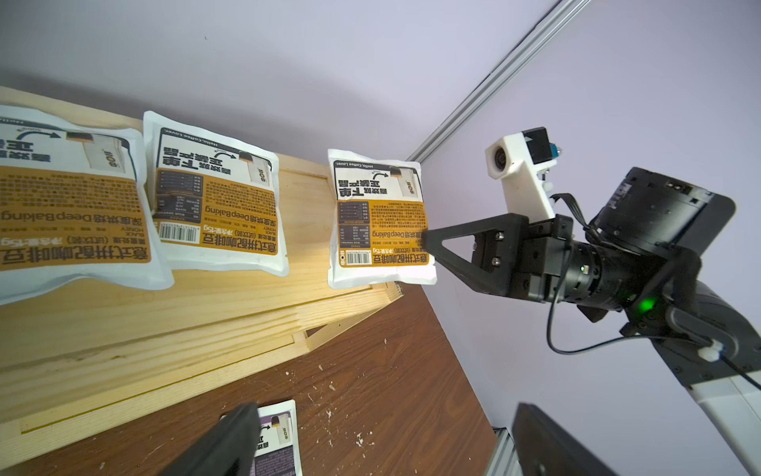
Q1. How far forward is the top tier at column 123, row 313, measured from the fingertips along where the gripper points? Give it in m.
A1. 0.058

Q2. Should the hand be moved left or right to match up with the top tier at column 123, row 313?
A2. left

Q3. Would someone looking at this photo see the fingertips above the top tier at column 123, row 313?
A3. no

